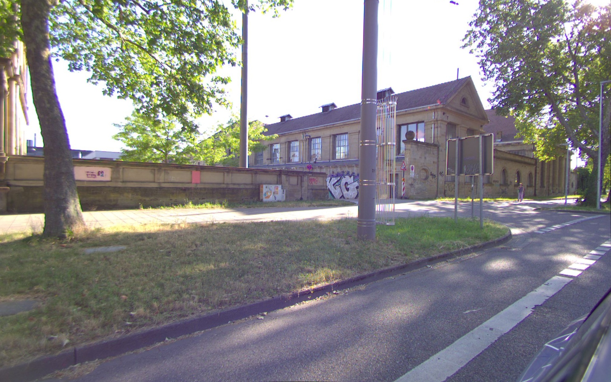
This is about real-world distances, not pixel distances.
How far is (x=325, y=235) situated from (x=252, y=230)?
6.08 feet

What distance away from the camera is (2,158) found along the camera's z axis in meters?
9.65

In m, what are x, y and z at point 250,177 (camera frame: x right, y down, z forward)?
(-2.52, -0.46, 15.63)

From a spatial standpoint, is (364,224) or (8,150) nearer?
(364,224)

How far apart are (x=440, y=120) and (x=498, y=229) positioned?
1995 cm

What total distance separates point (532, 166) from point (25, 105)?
54756 mm

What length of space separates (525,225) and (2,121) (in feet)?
57.9

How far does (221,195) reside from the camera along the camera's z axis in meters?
14.5

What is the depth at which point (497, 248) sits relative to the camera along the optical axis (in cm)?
768

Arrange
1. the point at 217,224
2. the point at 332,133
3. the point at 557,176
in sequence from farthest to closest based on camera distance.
the point at 557,176 > the point at 332,133 > the point at 217,224

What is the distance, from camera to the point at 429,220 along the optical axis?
1047 cm

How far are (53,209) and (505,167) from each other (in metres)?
42.9

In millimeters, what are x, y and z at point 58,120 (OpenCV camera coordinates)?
(-4722, -1255, 6132)

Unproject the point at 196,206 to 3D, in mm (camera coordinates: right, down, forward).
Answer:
(-4279, 764, 12840)

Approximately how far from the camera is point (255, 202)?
14.6m

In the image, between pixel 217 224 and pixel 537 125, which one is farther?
pixel 537 125

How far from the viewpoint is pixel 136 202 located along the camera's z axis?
12248 mm

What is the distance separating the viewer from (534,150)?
46305mm

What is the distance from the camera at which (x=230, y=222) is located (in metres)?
9.03

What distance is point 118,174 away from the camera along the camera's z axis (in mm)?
11920

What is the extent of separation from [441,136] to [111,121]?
24.8 metres

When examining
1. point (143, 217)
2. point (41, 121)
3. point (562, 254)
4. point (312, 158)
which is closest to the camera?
point (41, 121)
